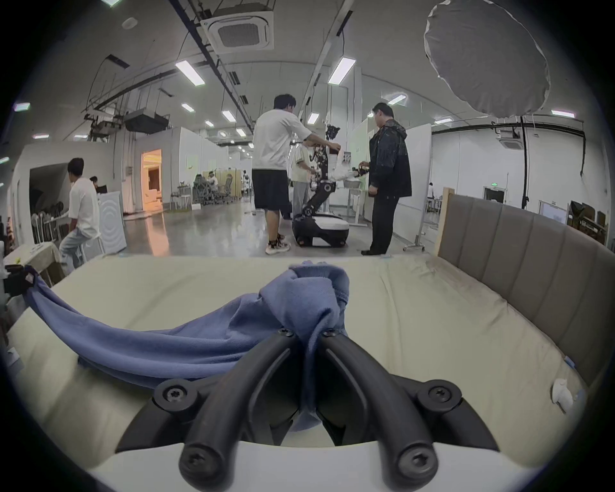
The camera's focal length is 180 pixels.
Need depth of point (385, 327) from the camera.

0.371 metres

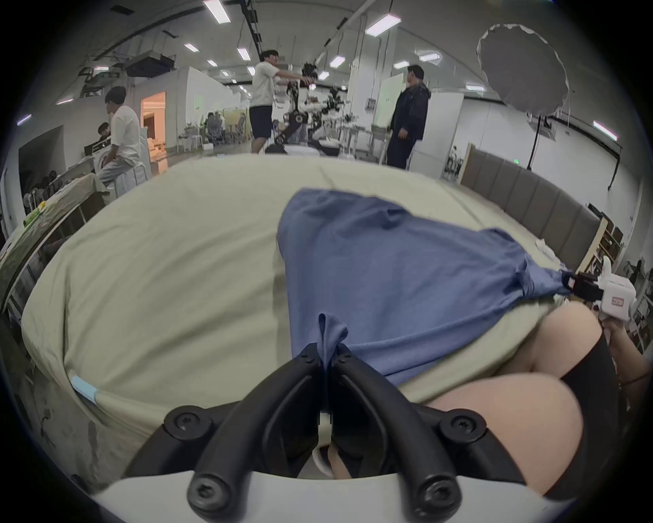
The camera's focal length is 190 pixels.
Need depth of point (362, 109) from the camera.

4.679 metres

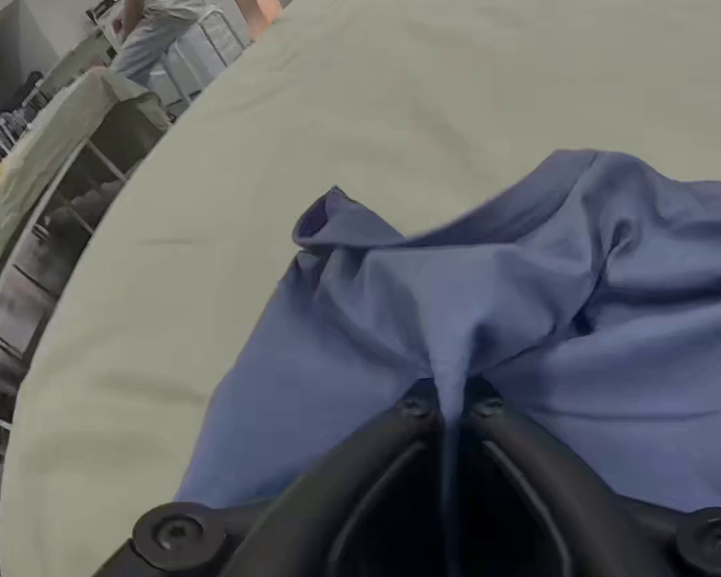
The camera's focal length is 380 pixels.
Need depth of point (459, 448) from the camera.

0.089 metres

